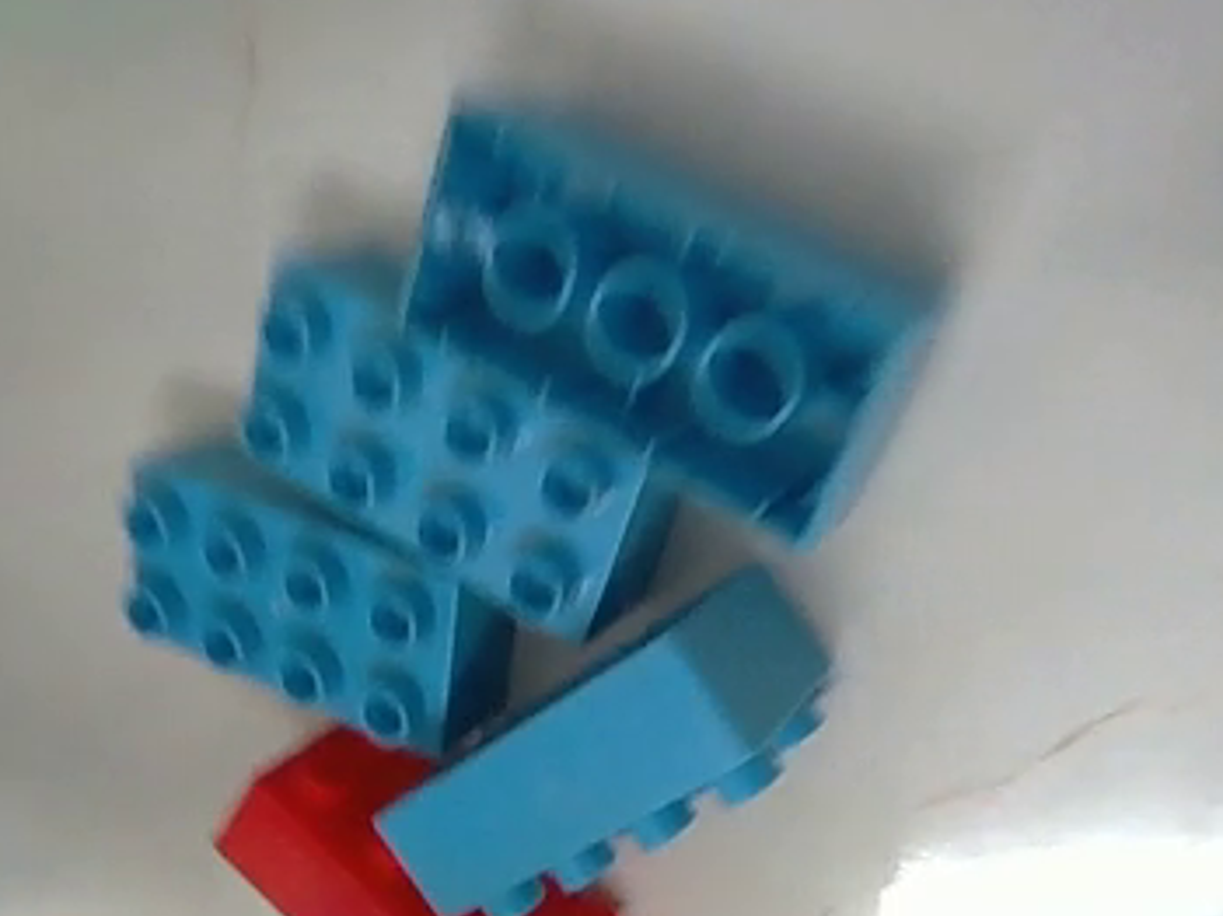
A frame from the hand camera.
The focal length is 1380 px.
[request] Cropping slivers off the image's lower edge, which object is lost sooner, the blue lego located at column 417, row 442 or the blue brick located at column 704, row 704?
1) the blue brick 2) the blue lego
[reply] 1
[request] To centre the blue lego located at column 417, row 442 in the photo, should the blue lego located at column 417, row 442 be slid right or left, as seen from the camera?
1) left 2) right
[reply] 2
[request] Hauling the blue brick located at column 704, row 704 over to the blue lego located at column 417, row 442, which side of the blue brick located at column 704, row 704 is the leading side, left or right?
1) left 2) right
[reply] 1
